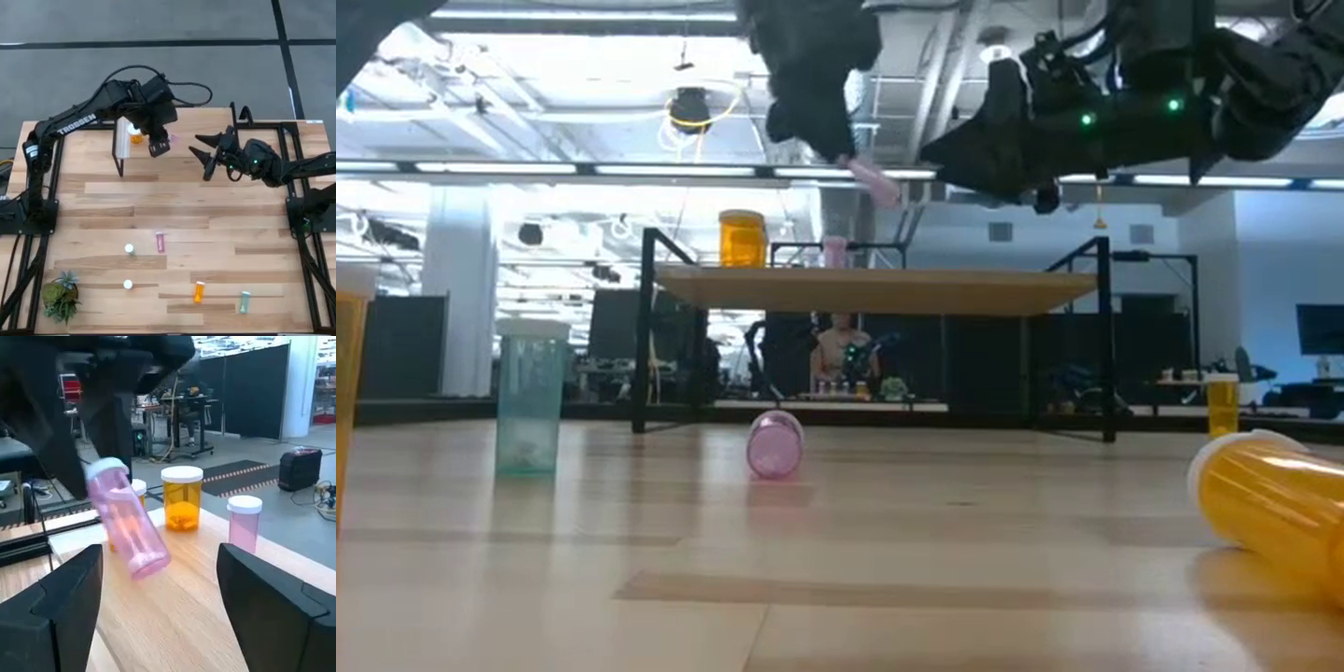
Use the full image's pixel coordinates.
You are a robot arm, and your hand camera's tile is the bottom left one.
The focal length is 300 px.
Is the orange bottle at pixel 182,499 less than 10 centimeters from the gripper's fingertips? (yes/no) No
